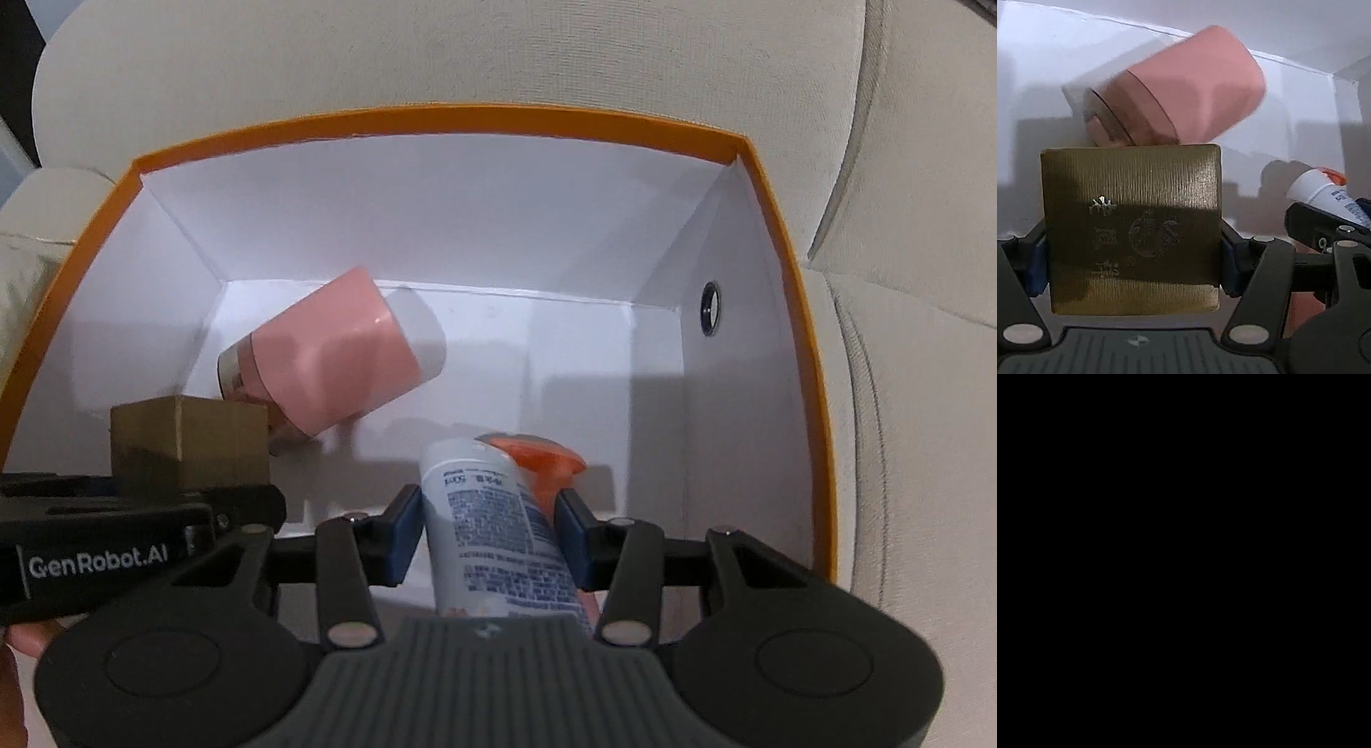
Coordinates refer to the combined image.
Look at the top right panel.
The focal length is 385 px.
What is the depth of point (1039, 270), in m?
0.114
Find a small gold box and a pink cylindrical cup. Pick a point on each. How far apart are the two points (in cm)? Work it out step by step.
Small gold box: at (1131, 225), depth ≈ 12.8 cm
Pink cylindrical cup: at (1182, 96), depth ≈ 21.0 cm
Gap in the image plane ≈ 5.8 cm
Depth gap = 21.0 − 12.8 = 8.2 cm
Straight-line distance = √(gap in the image plane² + depth gap²) = √(5.8² + 8.2²) = 10.0 cm
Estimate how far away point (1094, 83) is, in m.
0.254
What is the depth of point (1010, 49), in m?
0.248
